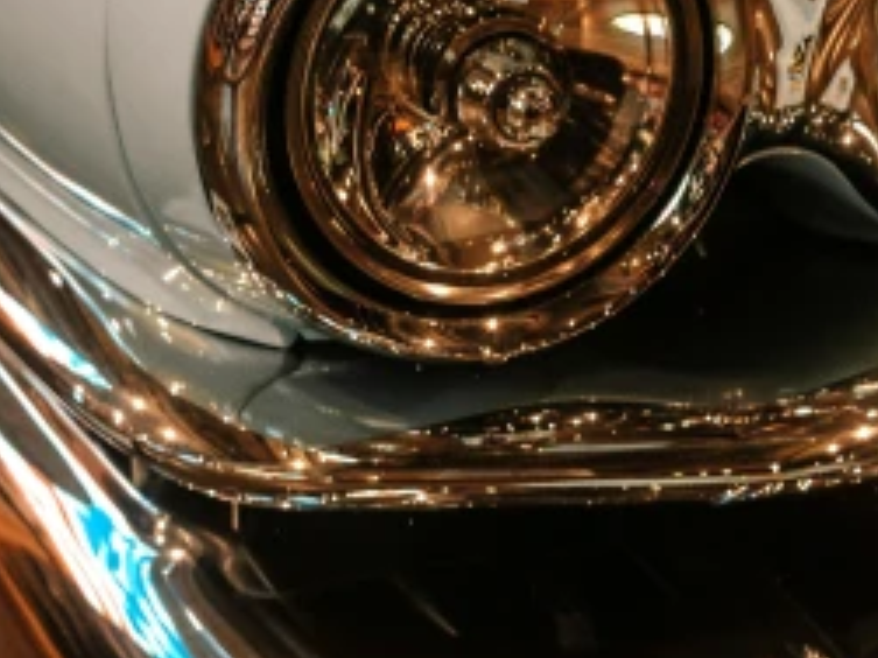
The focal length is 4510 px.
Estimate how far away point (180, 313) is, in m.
1.621
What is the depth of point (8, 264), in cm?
169.8
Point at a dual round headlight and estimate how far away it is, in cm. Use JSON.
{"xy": [739, 22], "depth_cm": 157.9}
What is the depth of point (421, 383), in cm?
160.2
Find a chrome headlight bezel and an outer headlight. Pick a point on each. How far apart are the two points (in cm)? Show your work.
Chrome headlight bezel: at (746, 75), depth ≈ 158.5 cm
Outer headlight: at (466, 120), depth ≈ 156.1 cm
Offset across the image ≈ 9.9 cm
Depth offset = 158.5 − 156.1 = 2.4 cm
Total distance = √(offset across the image² + depth offset²) = √(9.9² + 2.4²) = 10.2 cm
